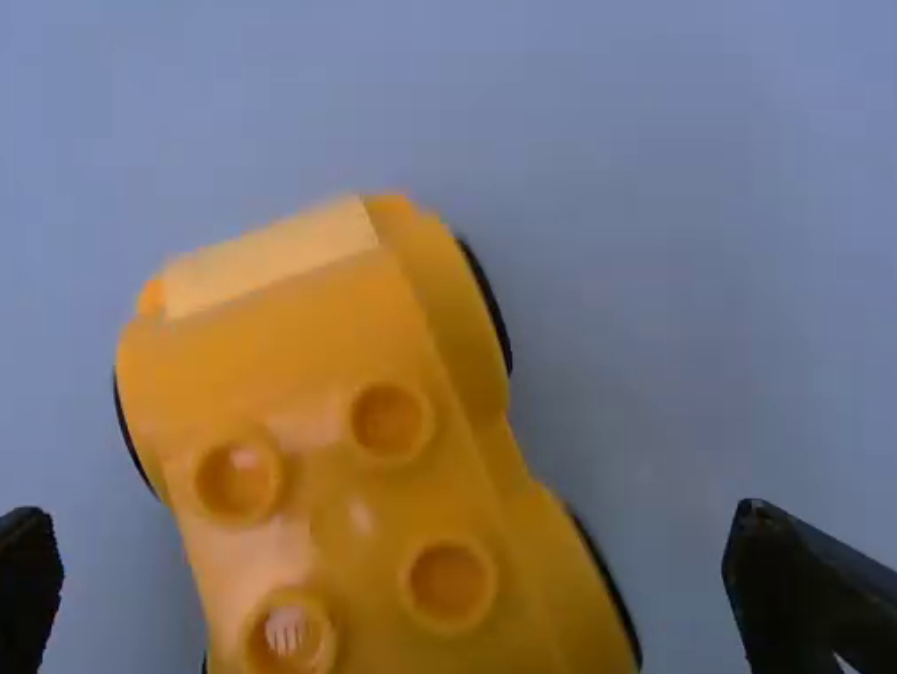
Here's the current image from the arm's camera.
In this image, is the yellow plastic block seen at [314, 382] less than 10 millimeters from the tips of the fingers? No.
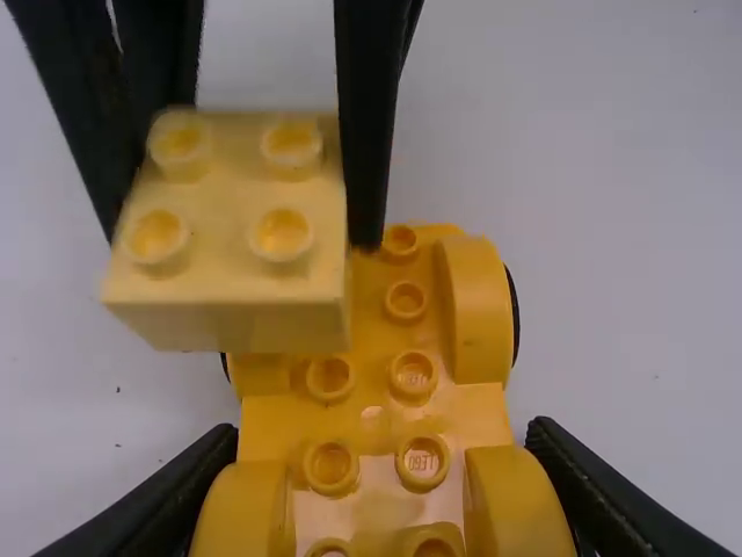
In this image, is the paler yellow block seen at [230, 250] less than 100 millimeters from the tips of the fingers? Yes.
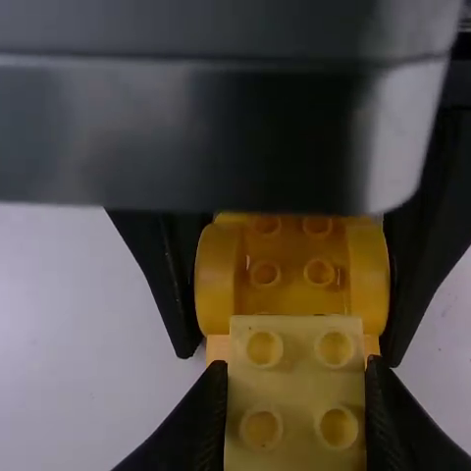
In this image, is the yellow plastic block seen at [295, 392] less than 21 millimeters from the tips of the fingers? Yes.
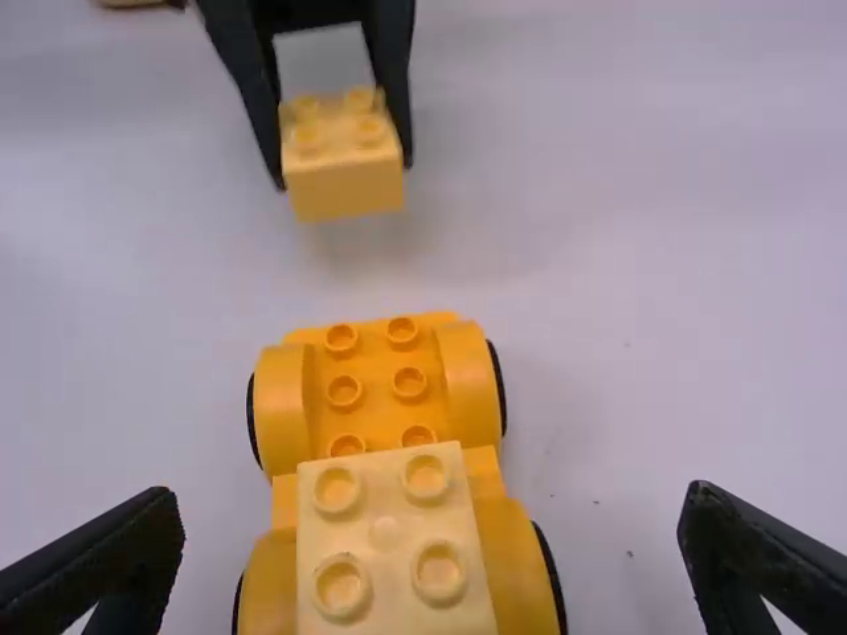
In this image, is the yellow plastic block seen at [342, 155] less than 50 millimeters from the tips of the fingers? No.
